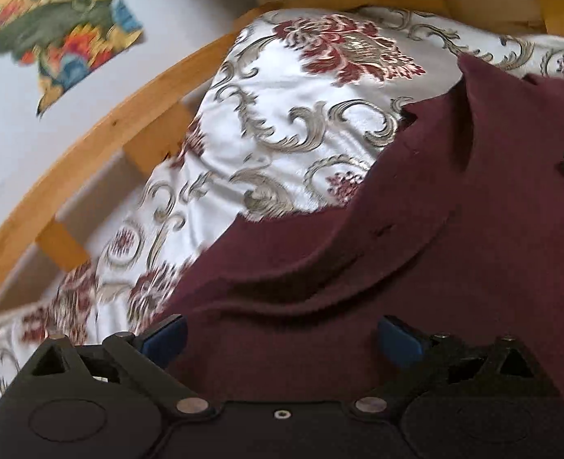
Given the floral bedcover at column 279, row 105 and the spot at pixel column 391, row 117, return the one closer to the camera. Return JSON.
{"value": "spot at pixel column 391, row 117"}
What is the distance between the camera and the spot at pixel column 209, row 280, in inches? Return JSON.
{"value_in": 8.1}
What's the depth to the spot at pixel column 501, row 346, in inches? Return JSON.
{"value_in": 3.0}
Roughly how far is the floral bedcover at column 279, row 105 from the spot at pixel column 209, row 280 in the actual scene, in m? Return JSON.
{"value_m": 0.211}
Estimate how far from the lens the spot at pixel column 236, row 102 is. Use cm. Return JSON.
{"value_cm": 35.5}
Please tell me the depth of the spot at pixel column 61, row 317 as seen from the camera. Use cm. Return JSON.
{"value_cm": 31.1}
